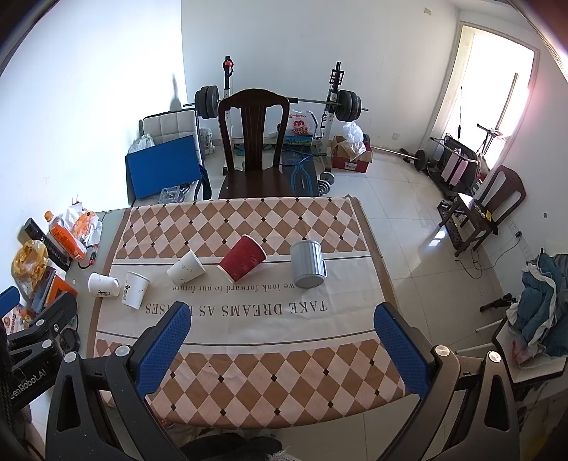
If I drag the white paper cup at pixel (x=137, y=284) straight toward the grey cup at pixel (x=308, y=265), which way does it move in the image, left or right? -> right
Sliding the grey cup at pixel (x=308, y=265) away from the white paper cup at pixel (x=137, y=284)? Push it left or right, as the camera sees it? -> right
